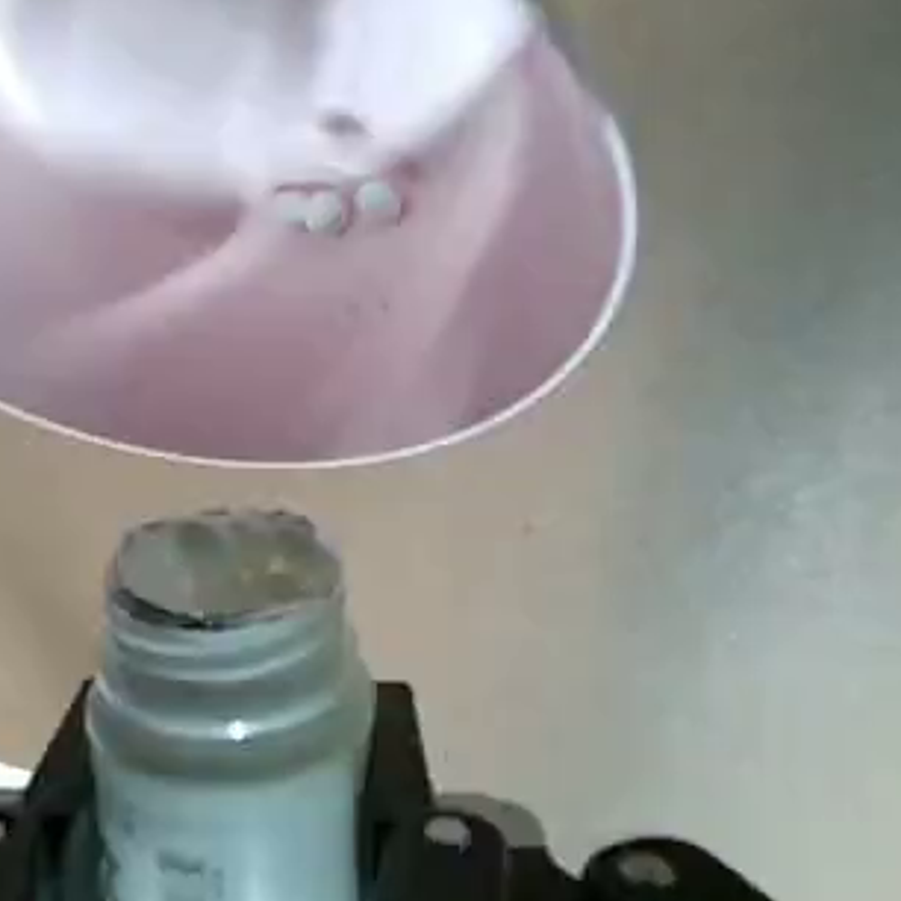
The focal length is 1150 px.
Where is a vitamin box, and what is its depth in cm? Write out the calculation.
Position in the image: (231, 778)
Endpoints: (95, 783), (363, 783)
Size in the image = 363 - 95 = 268 px
Actual size ≈ 2.8 cm
Depth = focal length · actual size / size in the image = 1150 · 2.8 / 268 = 12.0 cm
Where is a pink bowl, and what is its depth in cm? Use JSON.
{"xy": [263, 172], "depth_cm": 22.3}
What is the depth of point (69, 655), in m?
0.476
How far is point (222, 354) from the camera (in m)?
0.231
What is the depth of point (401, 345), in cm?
21.9
